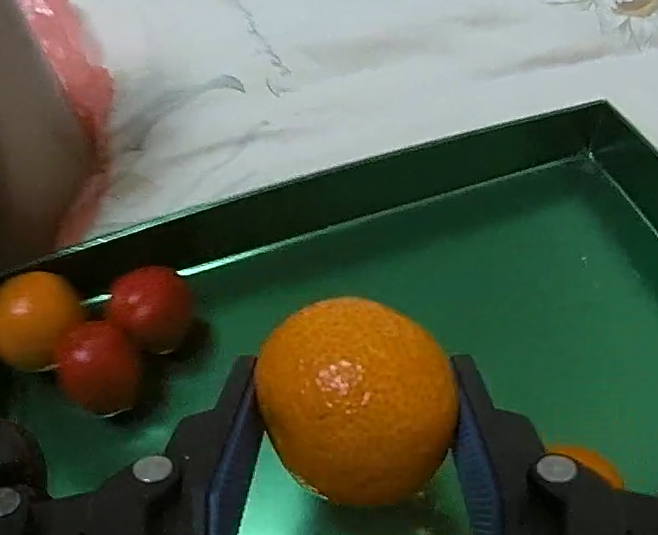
Question: How far into the scene is the spot at pixel (x=266, y=8), counting from the camera? Round it.
Answer: It's about 33 cm away.

Question: How far into the scene is the spot at pixel (x=388, y=212), counting from the camera? Round it.
Answer: It's about 22 cm away.

Question: How far into the scene is the spot at pixel (x=255, y=339), counting from the camera? Round it.
Answer: It's about 19 cm away.

Question: How far into the scene is the spot at pixel (x=444, y=387), counting from the camera? Round it.
Answer: It's about 10 cm away.

Question: How far into the scene is the spot at pixel (x=181, y=516), counting from the camera? Round it.
Answer: It's about 7 cm away.

Question: How far into the scene is the spot at pixel (x=41, y=359), counting from the camera? Round it.
Answer: It's about 17 cm away.

